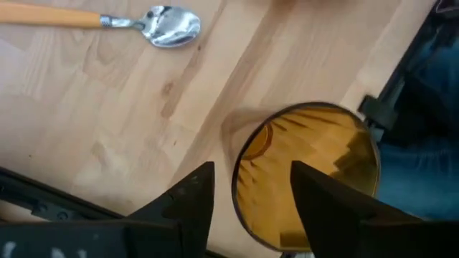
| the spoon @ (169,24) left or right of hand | Left. |
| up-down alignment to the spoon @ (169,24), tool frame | 3.0 in up. |
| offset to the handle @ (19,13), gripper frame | 8.4 in to the left, 3.4 in up, 5.9 in forward. |
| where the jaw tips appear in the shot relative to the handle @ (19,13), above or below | Below. |
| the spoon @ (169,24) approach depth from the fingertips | 6.4 in. |
